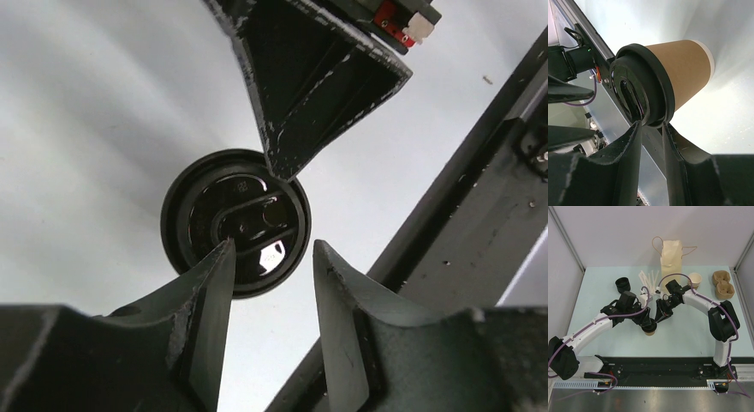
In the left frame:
Operator: Depth reading at the black lid seen at [235, 219]? Roughly is fine.
Robot: It's about 19 cm away.
Operator: The spot at pixel [67, 85] is less than 20 cm from camera, true? Return a boolean.
Robot: False
Operator: Distance of the spot at pixel [465, 200] from the lens? Roughly is fine.
Robot: 36 cm or so.
Operator: Which is closer: the spot at pixel [212, 50], the spot at pixel [468, 150]?
Robot: The spot at pixel [212, 50], by the look of it.
Operator: how far away is the spot at pixel [275, 139] from the camera in this shot
Roughly is fine.
Robot: It's about 16 cm away.
